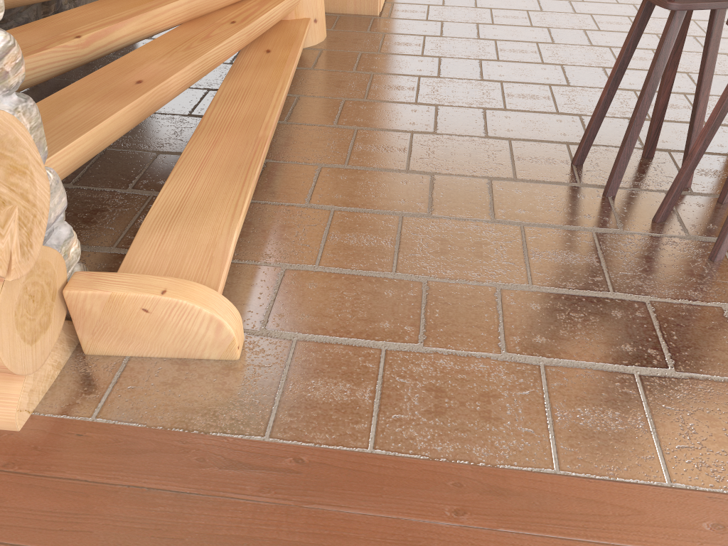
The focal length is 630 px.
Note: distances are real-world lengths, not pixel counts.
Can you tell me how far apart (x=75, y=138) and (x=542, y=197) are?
6.40 ft

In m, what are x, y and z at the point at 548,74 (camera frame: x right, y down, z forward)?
(1.20, -1.30, 4.12)

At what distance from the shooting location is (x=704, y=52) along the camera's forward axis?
2.63m

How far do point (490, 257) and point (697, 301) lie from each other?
30.4 inches

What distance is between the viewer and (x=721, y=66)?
14.1 feet

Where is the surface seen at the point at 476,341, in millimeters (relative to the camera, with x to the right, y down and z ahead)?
(382, 233, 2138)

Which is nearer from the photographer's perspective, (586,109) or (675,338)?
(675,338)

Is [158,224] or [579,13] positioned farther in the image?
[579,13]

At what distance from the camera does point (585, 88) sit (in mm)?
3936

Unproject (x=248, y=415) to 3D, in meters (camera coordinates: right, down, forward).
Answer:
(-0.34, 0.42, 1.87)

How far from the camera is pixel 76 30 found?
2.85 m

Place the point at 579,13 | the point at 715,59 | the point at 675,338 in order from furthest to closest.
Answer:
the point at 579,13 > the point at 715,59 > the point at 675,338

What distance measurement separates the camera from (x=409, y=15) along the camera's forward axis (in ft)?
16.6

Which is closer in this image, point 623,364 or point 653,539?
point 653,539

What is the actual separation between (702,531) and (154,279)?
5.48 ft

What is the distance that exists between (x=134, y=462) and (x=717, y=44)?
2694 millimetres

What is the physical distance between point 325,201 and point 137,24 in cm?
131

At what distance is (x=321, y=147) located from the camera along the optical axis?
3.23 meters

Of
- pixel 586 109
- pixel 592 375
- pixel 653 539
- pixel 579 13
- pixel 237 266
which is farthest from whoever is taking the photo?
pixel 579 13

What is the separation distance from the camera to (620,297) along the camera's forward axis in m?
2.34

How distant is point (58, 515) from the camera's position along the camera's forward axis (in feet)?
5.26

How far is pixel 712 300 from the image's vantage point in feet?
7.67

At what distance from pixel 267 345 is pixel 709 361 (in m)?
1.47
